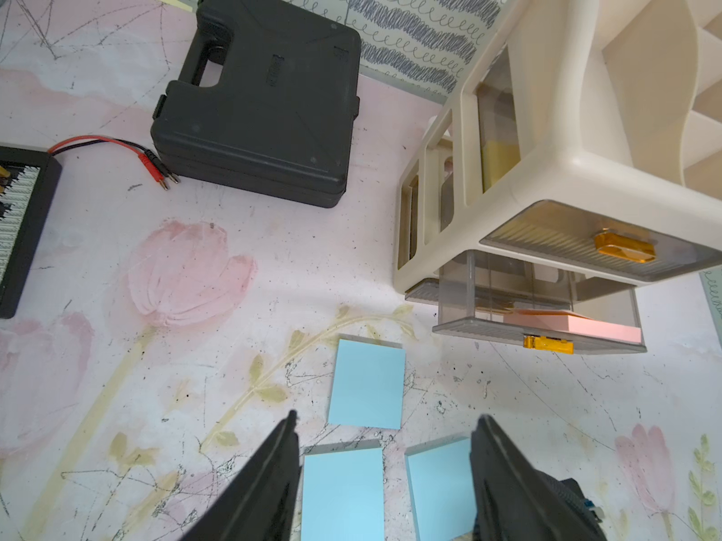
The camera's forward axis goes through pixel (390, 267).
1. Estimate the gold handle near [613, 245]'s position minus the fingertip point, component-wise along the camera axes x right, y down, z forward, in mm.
(152, -62, 108)
